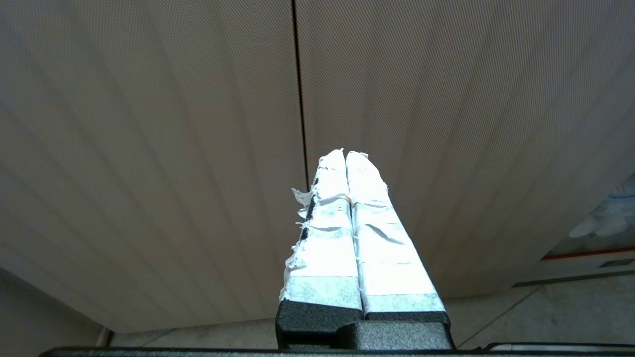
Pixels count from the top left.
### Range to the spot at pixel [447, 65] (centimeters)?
The depth is 24.7 centimeters.

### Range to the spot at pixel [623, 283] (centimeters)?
The depth is 73.2 centimeters.

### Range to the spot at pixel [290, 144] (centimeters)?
The depth is 28.5 centimeters.

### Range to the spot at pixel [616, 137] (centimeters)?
The depth is 33.7 centimeters.

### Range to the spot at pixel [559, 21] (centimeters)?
The depth is 23.1 centimeters.

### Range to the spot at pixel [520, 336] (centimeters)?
The depth is 67.6 centimeters.

